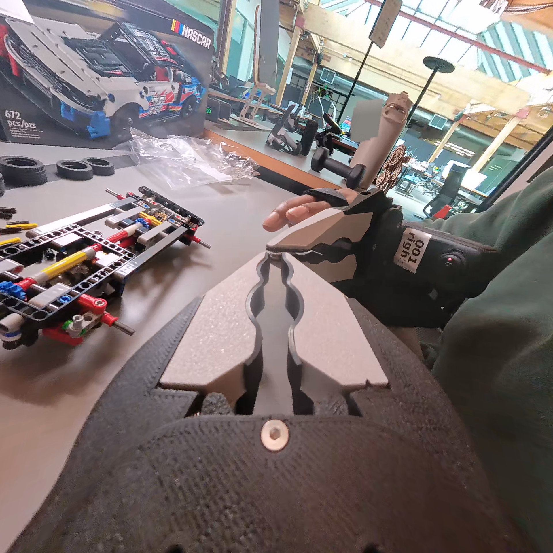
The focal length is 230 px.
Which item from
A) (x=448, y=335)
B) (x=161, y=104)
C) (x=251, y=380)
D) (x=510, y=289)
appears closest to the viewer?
(x=251, y=380)

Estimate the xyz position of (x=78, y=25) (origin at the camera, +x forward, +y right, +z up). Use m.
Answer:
(0.361, -0.308, 0.390)

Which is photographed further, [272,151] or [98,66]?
[272,151]

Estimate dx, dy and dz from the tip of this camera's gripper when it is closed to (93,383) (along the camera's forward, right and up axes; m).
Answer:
(0.009, -0.127, -0.089)

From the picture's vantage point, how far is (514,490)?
15.2cm

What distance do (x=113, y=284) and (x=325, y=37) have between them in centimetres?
700.9

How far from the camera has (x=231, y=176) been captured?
522 millimetres

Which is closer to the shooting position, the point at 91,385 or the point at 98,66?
the point at 91,385

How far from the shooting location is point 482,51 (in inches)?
164.12

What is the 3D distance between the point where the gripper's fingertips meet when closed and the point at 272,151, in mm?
684

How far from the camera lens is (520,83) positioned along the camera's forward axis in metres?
4.200

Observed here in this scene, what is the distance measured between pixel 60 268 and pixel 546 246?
0.412m

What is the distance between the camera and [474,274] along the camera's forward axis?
0.181 m

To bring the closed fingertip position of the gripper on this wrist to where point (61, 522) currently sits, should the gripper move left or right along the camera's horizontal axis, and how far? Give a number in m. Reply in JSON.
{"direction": "left", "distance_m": 0.038}

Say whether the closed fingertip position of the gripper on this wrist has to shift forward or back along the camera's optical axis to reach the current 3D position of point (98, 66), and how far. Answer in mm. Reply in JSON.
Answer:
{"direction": "forward", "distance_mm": 249}

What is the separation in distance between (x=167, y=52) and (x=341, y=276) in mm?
587

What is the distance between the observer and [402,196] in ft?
16.177

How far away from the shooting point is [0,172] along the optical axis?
0.959 ft

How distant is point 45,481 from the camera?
121mm

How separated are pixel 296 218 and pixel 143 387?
0.151 metres

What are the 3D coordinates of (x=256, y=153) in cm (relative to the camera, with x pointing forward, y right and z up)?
(64.4, -5.6, 34.0)

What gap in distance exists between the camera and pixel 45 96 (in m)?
0.376

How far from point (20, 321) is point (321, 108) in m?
6.008

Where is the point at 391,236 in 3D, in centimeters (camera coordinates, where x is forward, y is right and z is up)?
(22.7, 11.3, 3.9)

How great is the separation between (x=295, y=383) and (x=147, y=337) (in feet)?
0.442

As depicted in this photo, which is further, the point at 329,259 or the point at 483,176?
the point at 483,176

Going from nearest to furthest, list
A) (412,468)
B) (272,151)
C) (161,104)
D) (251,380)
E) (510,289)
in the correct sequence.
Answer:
(412,468), (251,380), (510,289), (161,104), (272,151)
